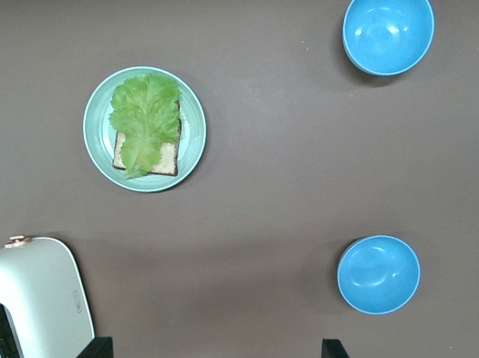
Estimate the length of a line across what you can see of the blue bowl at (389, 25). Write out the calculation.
Real size ≈ 13.1 cm
Opposite edges: (342, 33), (432, 33)
Size in pixels = 432 − 342 = 90 px
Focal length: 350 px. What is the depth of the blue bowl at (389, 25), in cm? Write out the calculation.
Depth = focal length × real size ÷ size in pixels = 350 × 13.1 ÷ 90 = 50.9 cm
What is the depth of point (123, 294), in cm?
62.9
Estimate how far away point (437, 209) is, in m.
0.603
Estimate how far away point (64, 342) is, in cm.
53.3
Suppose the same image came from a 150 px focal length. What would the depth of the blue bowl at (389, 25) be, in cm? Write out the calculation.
Depth = focal length × real size ÷ size in pixels = 150 × 13.1 ÷ 90 = 21.8 cm
